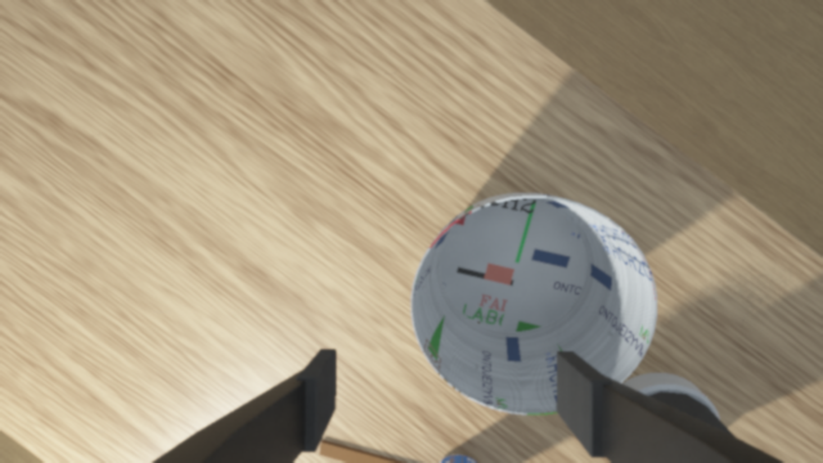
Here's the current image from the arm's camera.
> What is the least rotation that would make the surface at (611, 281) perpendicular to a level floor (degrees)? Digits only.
9
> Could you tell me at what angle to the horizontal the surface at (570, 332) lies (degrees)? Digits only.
80
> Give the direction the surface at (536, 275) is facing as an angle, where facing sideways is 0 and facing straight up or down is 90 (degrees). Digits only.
90
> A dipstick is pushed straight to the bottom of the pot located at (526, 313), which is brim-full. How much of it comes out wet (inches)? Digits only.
3.7
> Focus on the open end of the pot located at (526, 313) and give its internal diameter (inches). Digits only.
6.1
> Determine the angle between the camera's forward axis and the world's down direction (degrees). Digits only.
16
